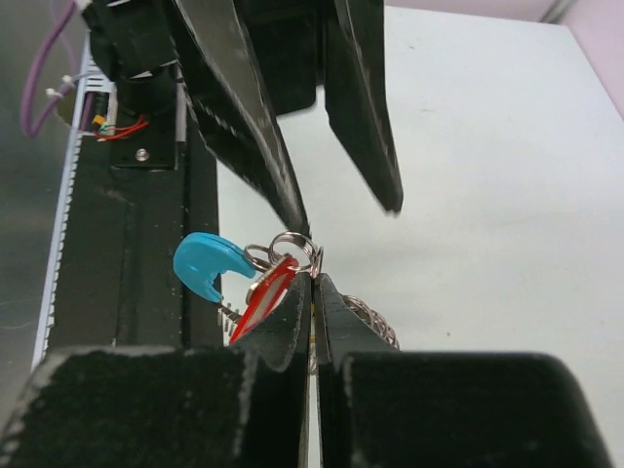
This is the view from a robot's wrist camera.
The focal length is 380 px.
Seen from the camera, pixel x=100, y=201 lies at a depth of 41 centimeters.
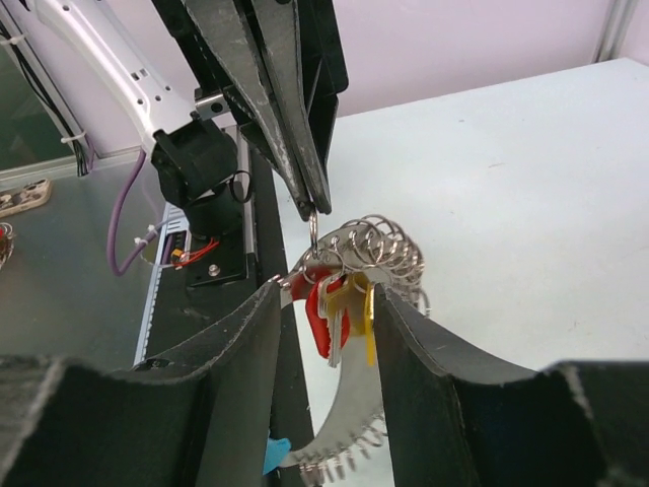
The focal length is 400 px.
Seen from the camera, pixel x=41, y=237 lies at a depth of 57 centimeters.
